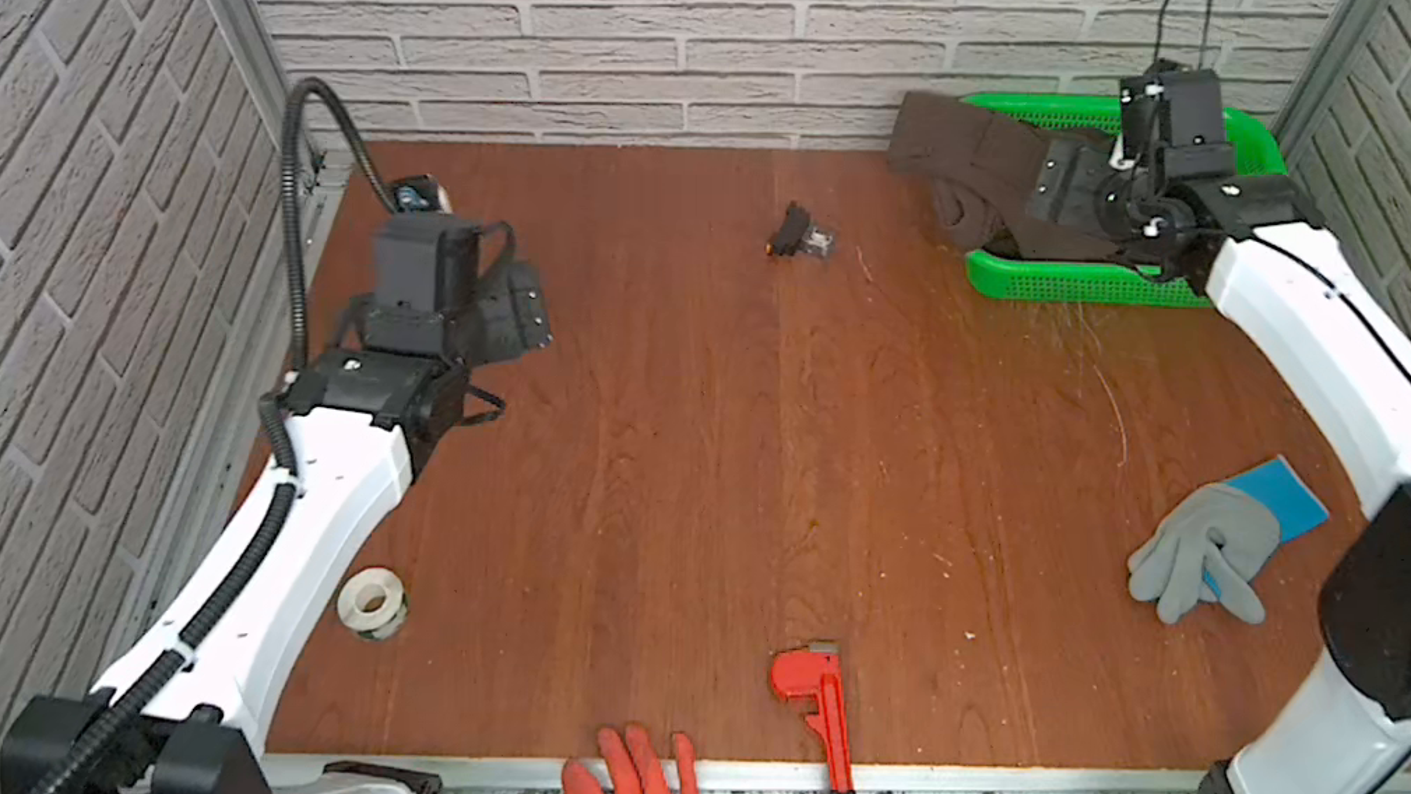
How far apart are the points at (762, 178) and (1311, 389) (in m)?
0.764
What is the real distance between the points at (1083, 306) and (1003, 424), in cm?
19.3
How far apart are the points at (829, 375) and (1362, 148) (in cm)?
64.9
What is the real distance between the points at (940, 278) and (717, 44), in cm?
37.0
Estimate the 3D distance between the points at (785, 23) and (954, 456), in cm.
50.7
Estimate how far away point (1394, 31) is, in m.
1.068
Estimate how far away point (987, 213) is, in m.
1.037
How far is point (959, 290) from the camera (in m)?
1.123
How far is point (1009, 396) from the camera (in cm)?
104.4
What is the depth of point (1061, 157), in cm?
82.4
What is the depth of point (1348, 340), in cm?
54.4
